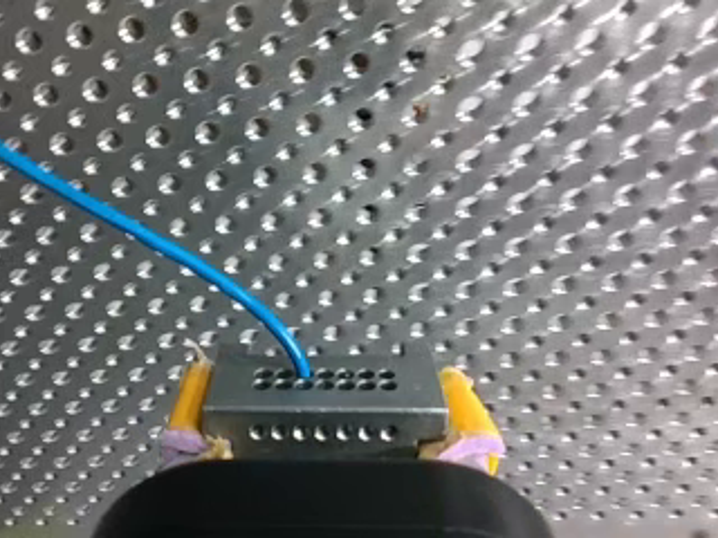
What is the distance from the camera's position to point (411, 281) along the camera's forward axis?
0.968 feet

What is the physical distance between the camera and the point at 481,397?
0.329 m

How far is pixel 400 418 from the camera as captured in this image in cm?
11.7

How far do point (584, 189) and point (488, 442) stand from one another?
0.177 metres

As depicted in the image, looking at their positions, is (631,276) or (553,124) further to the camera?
(631,276)

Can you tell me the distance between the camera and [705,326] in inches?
11.89

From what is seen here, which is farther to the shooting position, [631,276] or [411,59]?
[631,276]

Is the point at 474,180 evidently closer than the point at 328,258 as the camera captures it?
Yes

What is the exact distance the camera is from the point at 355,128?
26.0 centimetres

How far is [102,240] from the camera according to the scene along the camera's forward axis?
28.9cm

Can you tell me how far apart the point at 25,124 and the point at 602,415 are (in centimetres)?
28.8

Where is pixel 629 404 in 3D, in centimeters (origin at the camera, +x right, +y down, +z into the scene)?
(12.7, 6.4, 32.7)

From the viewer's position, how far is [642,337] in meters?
0.306

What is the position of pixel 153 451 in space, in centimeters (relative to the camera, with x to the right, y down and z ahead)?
(-11.1, 9.9, 35.8)

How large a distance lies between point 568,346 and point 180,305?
177 mm

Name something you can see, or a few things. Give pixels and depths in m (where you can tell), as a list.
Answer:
- blue cable [61, 191]
- perforated table [568, 225]: 0.279 m
- grey connector [324, 388]: 0.122 m

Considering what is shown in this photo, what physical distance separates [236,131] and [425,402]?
0.567ft

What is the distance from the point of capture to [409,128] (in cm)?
25.9
